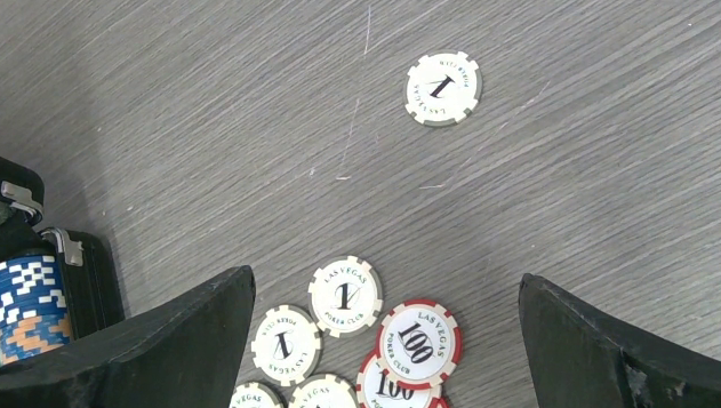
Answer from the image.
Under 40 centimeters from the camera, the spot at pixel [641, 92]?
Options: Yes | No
Yes
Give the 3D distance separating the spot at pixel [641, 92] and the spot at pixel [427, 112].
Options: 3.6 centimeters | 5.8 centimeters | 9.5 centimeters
9.5 centimeters
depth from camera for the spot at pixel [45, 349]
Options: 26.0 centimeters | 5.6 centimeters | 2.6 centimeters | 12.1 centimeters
26.0 centimeters
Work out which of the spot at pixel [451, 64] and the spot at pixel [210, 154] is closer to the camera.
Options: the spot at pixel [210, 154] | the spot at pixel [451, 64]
the spot at pixel [451, 64]
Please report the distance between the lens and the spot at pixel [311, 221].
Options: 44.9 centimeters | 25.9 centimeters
25.9 centimeters
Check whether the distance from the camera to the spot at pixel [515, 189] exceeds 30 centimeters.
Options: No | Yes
No
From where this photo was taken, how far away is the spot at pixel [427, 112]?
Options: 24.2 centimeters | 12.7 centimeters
24.2 centimeters
